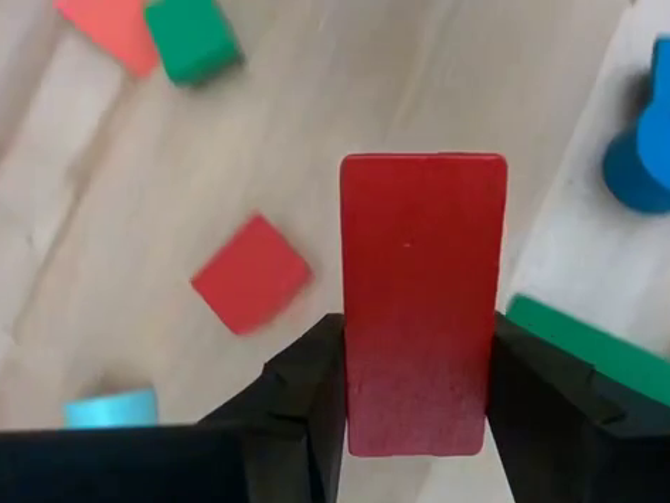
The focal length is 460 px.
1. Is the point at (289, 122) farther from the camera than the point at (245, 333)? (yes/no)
yes
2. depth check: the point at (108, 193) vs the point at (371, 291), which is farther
the point at (108, 193)
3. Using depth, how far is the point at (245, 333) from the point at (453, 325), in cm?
about 10.4 cm
